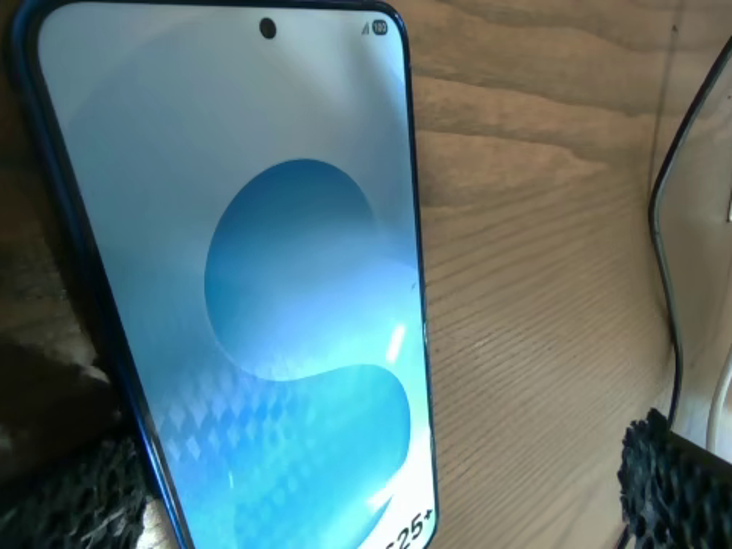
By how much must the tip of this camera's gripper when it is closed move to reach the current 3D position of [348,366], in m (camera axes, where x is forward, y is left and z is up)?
(0.026, 0.008, 0.011)

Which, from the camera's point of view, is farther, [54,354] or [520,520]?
[520,520]

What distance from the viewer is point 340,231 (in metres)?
0.114

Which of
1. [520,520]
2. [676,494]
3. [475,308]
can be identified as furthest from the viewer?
[520,520]

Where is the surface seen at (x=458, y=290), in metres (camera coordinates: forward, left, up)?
(0.157, -0.030, -0.005)

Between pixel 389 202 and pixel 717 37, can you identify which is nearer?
pixel 389 202

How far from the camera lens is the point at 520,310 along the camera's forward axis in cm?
18.4

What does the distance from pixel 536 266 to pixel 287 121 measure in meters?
0.121

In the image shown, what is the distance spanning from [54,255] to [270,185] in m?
0.039

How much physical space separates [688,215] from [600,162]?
13.2 cm

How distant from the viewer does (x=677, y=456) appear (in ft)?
0.254

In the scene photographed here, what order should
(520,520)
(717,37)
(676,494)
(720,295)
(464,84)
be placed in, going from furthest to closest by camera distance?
(720,295)
(717,37)
(520,520)
(464,84)
(676,494)

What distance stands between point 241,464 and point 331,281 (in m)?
0.044

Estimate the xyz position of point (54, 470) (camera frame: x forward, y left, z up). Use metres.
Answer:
(0.073, 0.045, -0.028)

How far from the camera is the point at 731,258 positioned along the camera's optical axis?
0.382 meters

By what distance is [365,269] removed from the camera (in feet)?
0.395

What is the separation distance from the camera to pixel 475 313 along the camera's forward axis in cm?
16.5

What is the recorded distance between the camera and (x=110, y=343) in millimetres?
87

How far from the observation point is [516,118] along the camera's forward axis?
15.9cm

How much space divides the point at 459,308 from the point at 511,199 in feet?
0.138

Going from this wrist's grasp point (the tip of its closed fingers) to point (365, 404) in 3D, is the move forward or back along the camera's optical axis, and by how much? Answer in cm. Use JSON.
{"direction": "forward", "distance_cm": 3.1}

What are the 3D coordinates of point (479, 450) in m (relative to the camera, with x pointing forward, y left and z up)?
(0.186, -0.043, -0.067)

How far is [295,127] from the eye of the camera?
0.330ft

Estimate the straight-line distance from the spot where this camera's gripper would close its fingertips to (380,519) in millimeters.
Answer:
55

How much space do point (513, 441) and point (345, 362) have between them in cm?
11.5

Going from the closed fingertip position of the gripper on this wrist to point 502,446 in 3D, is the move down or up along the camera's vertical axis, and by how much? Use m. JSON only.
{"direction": "down", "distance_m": 0.035}

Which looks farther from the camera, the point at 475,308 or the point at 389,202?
the point at 475,308
